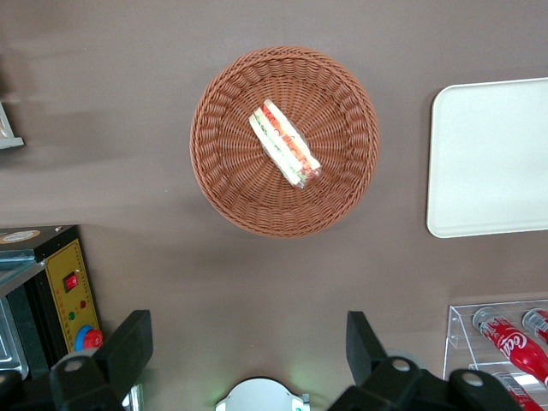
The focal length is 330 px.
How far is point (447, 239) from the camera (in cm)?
61.8
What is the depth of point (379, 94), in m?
0.55
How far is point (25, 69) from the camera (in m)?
0.53
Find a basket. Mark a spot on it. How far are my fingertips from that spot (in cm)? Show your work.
Where the fingertips would meet: at (251, 316), depth ~ 16.3 cm
Basket: at (223, 171), depth ~ 56.7 cm
Forward = object depth - fingertip depth = 56.7 - 16.3 = 40.4 cm
Right of the fingertips ~ -7.7 cm
Down from the fingertips ~ -11.8 cm
Straight-line distance = sqrt(forward**2 + right**2 + down**2) = sqrt(40.4**2 + (-7.7)**2 + (-11.8)**2) = 42.8 cm
